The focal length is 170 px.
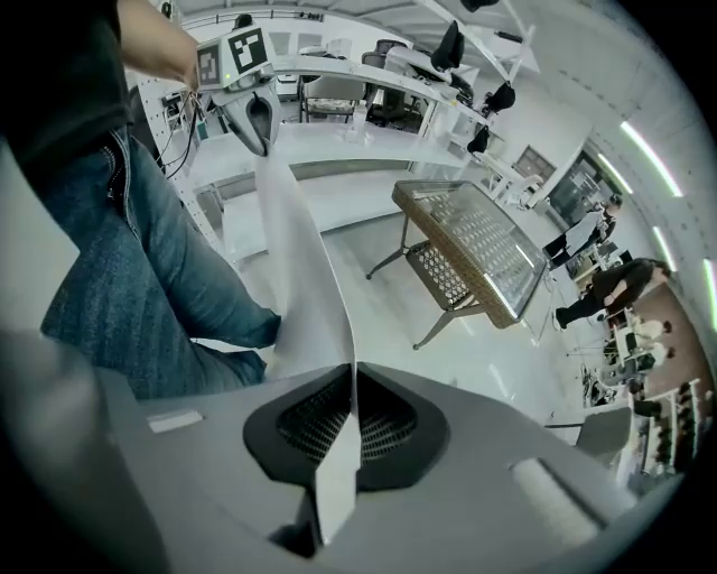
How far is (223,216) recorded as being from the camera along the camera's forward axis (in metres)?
0.989

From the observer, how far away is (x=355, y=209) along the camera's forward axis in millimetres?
1173

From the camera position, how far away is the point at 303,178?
1.278 metres

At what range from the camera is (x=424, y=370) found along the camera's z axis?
2.907 feet

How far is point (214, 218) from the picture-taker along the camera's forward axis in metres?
1.067

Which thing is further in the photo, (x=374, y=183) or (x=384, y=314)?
(x=374, y=183)

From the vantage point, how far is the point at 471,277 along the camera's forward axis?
468 millimetres

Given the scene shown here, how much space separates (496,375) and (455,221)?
114.5cm

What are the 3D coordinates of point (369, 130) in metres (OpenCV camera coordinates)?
(0.087, -1.142, 1.031)

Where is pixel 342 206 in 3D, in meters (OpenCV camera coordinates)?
(-0.111, -0.540, 1.162)

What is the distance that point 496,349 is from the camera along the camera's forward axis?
1.006 meters

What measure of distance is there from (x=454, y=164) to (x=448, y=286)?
1102 millimetres

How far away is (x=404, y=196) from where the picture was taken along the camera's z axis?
569mm

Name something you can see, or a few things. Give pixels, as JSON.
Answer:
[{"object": "tablecloth", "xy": [301, 259]}]

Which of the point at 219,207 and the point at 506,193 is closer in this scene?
the point at 219,207

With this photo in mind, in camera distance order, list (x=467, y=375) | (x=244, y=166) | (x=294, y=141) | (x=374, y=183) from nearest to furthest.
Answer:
(x=244, y=166) < (x=294, y=141) < (x=467, y=375) < (x=374, y=183)

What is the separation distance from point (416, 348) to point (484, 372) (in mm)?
574

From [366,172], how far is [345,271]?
1082 millimetres
